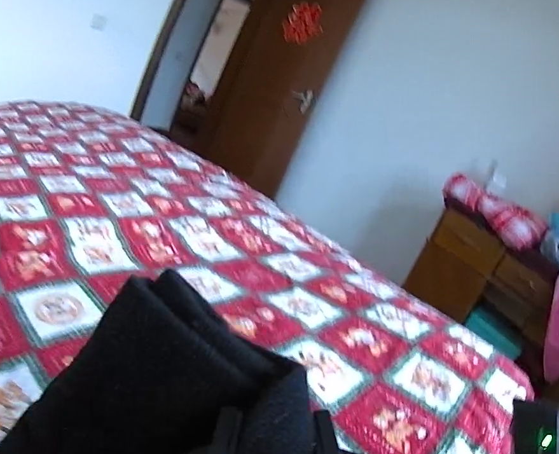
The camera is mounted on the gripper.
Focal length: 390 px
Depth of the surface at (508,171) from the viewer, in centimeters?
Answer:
roughly 178.0 centimeters
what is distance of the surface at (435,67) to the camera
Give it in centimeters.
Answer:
roughly 206.2 centimeters
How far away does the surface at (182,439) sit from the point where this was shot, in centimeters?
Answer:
roughly 10.1 centimeters
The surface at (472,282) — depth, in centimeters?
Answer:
roughly 139.3 centimeters
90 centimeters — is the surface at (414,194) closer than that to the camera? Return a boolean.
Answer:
false
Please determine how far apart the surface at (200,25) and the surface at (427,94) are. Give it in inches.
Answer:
roughly 119.7 inches
